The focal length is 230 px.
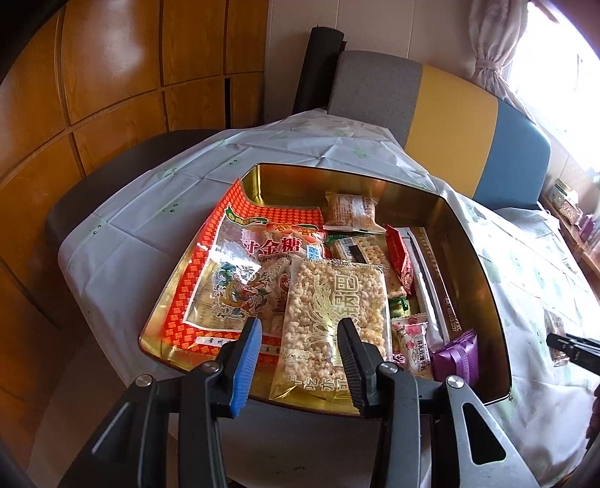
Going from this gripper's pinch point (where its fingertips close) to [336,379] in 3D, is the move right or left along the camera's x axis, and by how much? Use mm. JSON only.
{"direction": "right", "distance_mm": 23}

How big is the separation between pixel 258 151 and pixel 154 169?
0.232 meters

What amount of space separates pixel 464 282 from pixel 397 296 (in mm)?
99

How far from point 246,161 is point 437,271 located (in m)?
0.374

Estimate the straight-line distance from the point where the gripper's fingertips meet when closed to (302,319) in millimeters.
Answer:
19

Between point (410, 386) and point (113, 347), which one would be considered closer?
point (410, 386)

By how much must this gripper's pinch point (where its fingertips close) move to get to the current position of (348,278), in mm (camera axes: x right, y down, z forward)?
(38, -22, 41)

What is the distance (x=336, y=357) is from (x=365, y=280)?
64mm

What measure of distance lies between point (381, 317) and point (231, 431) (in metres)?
0.139

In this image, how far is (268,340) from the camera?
0.520 feet

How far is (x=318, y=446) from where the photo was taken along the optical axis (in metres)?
0.127

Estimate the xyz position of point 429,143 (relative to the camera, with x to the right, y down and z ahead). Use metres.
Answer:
(0.548, -0.491, 0.756)

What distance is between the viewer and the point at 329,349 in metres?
0.137

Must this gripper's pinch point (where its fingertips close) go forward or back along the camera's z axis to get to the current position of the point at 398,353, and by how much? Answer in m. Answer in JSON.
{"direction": "forward", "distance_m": 0.027}

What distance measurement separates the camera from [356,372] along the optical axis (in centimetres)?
7.8

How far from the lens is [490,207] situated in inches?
29.44

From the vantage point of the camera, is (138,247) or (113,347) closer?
(113,347)

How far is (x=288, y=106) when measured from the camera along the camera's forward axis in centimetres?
115.5

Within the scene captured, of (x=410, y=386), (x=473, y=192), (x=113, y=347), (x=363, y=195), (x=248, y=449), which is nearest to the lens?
(x=410, y=386)

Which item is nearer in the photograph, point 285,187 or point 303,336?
point 303,336

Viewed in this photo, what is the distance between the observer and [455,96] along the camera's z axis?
0.592 m

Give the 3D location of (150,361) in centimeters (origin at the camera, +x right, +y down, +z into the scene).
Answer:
(-12.8, 8.6, 15.5)

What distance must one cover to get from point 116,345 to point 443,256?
38.5cm

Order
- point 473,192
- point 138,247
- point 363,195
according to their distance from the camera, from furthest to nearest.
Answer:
point 473,192, point 363,195, point 138,247

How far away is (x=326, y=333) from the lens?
5.66 inches

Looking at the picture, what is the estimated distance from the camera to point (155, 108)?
1.875ft

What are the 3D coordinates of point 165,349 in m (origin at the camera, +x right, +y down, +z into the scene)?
(-0.100, 0.066, 0.143)
